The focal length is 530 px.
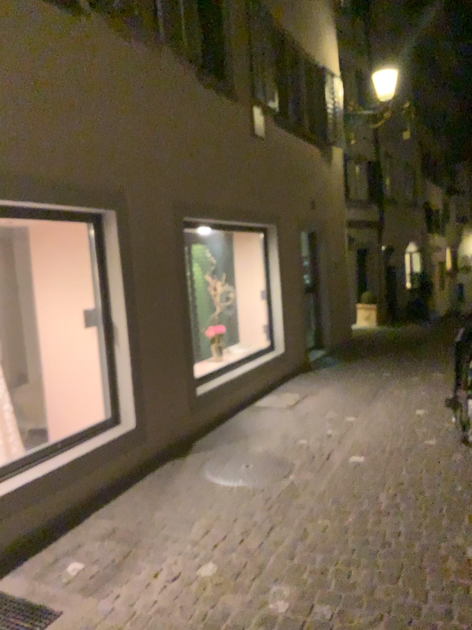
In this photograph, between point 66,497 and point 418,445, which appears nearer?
point 66,497

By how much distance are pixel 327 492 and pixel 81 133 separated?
118 inches

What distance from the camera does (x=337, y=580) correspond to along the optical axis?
8.34 feet

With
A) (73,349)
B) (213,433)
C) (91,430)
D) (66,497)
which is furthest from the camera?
(213,433)

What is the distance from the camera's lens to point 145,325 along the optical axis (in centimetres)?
448

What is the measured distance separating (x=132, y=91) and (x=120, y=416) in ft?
8.66

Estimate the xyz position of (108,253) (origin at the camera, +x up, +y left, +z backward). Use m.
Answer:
(0.43, 0.99, -4.12)

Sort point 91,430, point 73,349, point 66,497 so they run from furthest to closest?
point 73,349, point 91,430, point 66,497

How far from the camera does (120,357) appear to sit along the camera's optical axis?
4156 mm

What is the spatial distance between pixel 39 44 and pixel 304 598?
355cm

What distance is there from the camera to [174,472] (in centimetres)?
402

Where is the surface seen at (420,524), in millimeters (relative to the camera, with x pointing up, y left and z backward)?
(-1215, -1043, -2973)

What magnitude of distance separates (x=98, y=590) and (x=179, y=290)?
273 centimetres

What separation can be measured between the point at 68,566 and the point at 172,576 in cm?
61

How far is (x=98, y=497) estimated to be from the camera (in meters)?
3.67

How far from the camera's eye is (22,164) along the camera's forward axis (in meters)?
3.27

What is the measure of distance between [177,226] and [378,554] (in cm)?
324

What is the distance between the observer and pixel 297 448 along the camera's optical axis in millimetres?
4387

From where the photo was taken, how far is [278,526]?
3119 mm

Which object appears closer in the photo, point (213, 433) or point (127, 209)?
point (127, 209)

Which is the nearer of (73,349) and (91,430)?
(91,430)

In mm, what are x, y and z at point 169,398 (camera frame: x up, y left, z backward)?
(-809, 584, -4723)

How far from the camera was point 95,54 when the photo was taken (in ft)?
12.9
